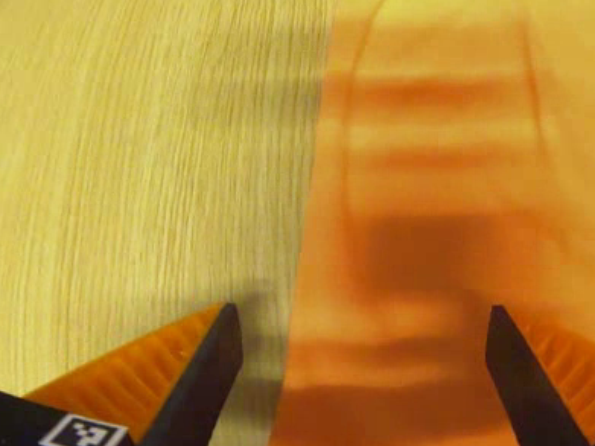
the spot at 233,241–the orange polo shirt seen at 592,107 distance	7.3 in
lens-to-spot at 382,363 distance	7.5 in
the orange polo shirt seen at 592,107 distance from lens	7.8 in
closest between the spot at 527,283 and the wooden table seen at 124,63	The spot at 527,283
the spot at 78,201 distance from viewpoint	9.3 in
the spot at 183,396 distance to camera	4.4 in
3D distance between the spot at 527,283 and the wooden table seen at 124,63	9.7 in
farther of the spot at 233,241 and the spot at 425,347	The spot at 233,241
